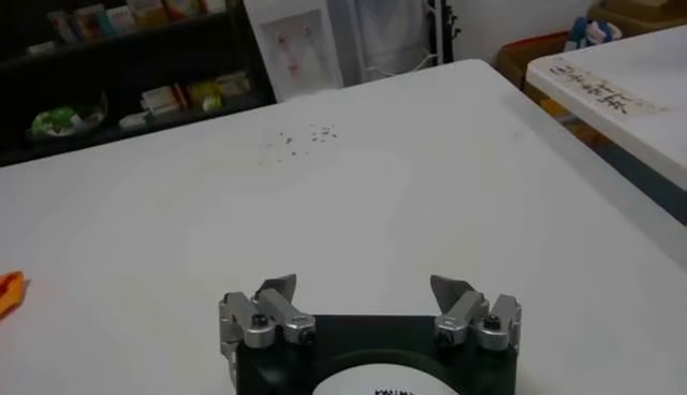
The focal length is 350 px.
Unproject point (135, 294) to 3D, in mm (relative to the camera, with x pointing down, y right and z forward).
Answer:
(92, -205, 337)

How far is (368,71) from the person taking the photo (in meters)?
1.754

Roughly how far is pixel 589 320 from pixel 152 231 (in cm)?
43.1

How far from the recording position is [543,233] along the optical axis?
29.2cm

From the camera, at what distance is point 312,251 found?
33.2 cm

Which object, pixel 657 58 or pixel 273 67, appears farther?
pixel 273 67

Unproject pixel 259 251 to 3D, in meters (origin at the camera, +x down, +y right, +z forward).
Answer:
(0.052, -0.087, 0.347)

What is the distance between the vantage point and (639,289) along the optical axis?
23.9 cm

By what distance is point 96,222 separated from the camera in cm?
45.3

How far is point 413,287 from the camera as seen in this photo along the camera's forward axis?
0.279 m

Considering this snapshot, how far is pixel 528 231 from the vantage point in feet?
0.973

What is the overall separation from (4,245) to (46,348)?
0.246 metres

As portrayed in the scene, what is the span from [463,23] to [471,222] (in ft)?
5.690

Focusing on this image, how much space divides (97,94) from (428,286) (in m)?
2.088

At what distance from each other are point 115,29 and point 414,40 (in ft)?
4.548

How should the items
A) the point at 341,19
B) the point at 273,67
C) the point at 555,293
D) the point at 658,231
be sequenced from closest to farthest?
the point at 555,293 → the point at 658,231 → the point at 273,67 → the point at 341,19

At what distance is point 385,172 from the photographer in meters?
0.406

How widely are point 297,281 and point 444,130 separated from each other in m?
0.270

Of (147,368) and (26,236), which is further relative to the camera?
(26,236)

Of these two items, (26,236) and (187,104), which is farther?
(187,104)

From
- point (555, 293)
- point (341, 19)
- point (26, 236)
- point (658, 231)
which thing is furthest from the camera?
point (341, 19)

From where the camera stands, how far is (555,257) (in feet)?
0.895

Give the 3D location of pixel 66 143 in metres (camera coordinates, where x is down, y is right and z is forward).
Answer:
(-0.264, -1.340, 1.656)
